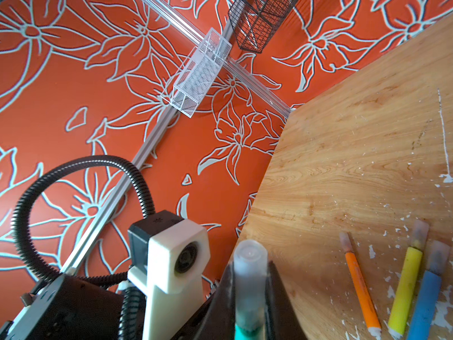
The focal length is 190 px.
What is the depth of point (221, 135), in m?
0.773
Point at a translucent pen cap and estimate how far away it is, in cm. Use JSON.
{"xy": [439, 254], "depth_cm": 22.3}
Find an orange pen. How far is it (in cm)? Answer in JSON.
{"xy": [365, 301], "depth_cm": 26.1}
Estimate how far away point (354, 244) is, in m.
0.323
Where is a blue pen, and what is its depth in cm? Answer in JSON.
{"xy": [429, 288], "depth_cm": 21.5}
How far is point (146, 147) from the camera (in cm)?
63.2
